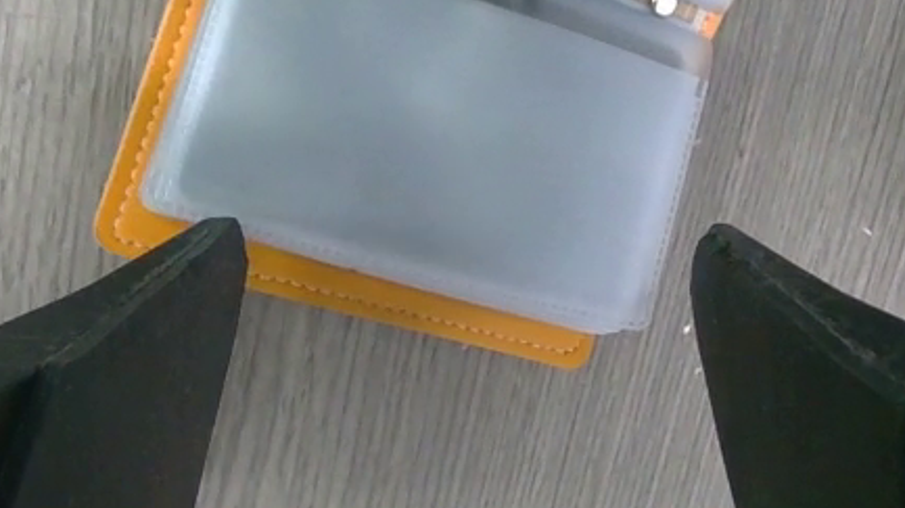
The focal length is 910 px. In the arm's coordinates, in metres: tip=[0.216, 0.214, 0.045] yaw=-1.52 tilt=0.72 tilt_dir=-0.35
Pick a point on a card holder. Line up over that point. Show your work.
Card holder: at (431, 130)
Going straight down, the gripper lands at: (429, 210)
Error right in the image ≈ 0.001 m
Error up in the image ≈ 0.015 m
Image right, in the arm's axes = (cos(yaw), sin(yaw)) = (cos(-1.52), sin(-1.52)) = (0.051, -0.999)
Image up, in the arm's axes = (-sin(yaw), cos(yaw)) = (0.999, 0.051)
Move = error right * image right + error up * image up = 0.001 * (0.051, -0.999) + 0.015 * (0.999, 0.051) = (0.015, 0.000) m
Target = tip + move = (0.216, 0.214) + (0.015, 0.000) = (0.231, 0.214) m
Length of the move = sqrt(0.015^2 + 0.000^2) = 0.015 m
Lined up before moving (within 0.02 m)? 0.015 < 0.02, so yes
